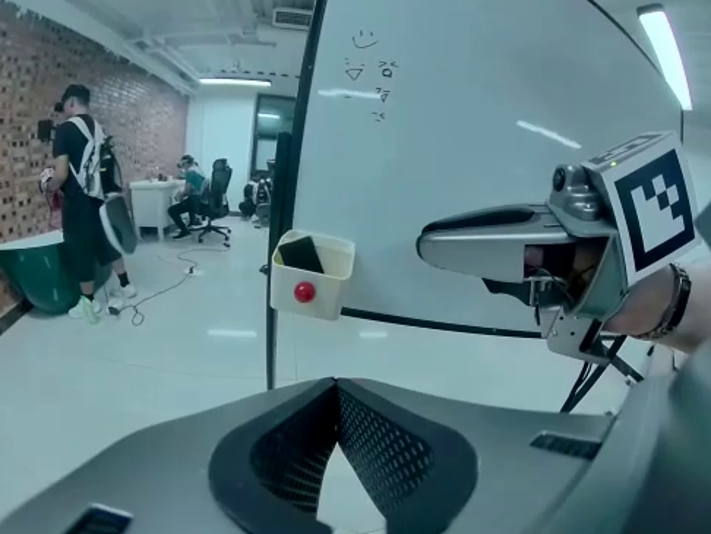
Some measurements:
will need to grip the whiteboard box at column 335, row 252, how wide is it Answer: Probably around 11.1 centimeters.
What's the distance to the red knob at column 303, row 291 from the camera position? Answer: It's 30.5 centimeters away.
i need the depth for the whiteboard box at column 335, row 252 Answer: The camera is 39.0 centimeters from the whiteboard box at column 335, row 252.
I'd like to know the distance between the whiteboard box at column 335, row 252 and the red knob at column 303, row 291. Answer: Close to 11.3 centimeters.
